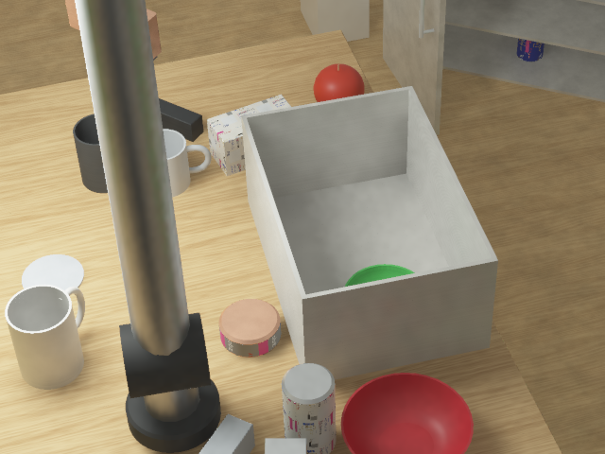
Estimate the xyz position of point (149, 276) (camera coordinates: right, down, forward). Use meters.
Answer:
(-0.179, 0.058, 1.560)

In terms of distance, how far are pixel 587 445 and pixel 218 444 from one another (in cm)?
106.2

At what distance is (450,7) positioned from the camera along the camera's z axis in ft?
10.850

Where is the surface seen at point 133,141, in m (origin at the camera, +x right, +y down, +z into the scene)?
(-0.184, -0.093, 1.452)

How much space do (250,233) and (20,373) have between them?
0.407m

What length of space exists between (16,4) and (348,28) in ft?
3.036

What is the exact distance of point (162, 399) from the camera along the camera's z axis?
1682mm

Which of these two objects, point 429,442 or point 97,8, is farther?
point 429,442

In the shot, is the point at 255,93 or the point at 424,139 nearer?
the point at 424,139

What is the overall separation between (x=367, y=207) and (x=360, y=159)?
0.248ft

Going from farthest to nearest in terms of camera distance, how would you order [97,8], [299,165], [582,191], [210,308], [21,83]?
[21,83] > [582,191] > [299,165] > [210,308] > [97,8]

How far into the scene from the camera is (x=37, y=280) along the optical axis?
6.392 ft

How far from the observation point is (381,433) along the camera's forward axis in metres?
1.728

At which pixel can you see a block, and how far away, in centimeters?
[181,120], 215.3 centimeters

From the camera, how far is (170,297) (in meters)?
1.587

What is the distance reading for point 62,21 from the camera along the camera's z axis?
3567mm

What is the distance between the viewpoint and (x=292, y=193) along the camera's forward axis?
2065mm

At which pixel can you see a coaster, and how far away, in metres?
(54, 272), 1.958 metres

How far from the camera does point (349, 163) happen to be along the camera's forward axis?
205.1cm
